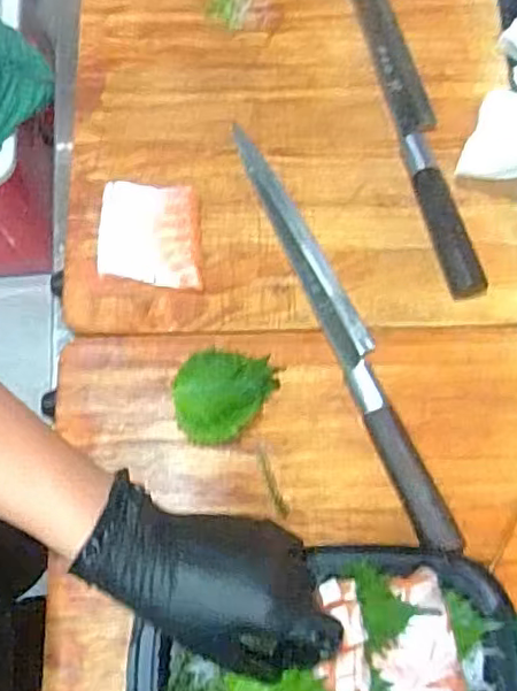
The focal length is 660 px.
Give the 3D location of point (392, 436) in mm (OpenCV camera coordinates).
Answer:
(95, 65, 477)

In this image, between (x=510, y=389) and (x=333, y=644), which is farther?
(x=510, y=389)

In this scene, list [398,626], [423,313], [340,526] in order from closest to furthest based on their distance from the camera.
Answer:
1. [398,626]
2. [340,526]
3. [423,313]

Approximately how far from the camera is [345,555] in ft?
1.449

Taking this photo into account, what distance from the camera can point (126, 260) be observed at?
0.530 meters

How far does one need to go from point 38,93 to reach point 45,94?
0.112ft

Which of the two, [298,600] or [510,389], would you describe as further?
[510,389]

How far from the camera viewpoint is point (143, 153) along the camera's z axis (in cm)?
56.9

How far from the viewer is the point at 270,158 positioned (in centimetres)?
56.9

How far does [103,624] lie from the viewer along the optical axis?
0.448 meters

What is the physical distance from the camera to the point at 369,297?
20.81 inches

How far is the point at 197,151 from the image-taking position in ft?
1.868

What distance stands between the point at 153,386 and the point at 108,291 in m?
0.086

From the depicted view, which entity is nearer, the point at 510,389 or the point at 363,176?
the point at 510,389

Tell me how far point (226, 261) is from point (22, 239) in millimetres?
900

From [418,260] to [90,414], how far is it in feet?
0.936

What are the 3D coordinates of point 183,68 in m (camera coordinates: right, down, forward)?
(-0.067, -0.245, 0.596)

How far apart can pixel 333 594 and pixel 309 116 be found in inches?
15.37

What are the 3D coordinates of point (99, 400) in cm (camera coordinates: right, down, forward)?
(-12.1, 4.2, 49.7)

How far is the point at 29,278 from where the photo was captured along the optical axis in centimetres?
146.1

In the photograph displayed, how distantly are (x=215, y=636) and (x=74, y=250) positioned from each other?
1.045ft

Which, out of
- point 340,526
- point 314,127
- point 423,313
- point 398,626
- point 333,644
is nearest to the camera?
point 333,644

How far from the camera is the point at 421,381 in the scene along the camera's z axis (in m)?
0.509
